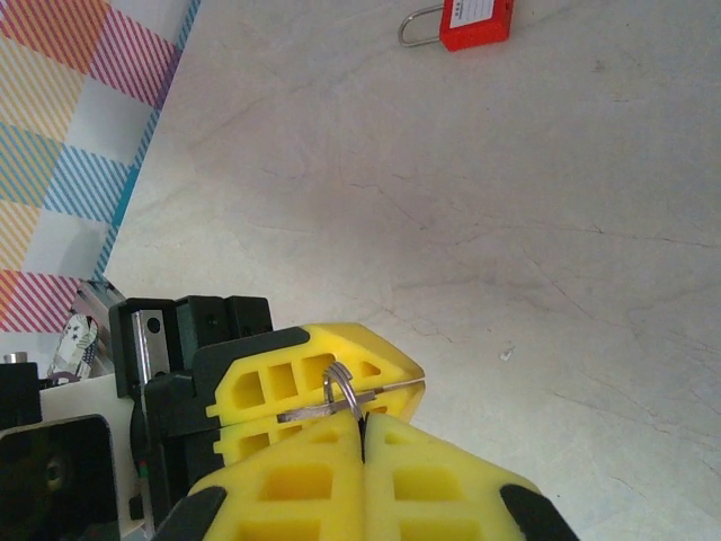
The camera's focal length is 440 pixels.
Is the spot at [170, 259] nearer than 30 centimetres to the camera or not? no
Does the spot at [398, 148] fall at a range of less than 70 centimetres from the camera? yes
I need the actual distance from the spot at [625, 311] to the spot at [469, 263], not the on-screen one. That's roughly 9.7 centimetres.
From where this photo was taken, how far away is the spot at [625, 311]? It's 24.5 centimetres away.
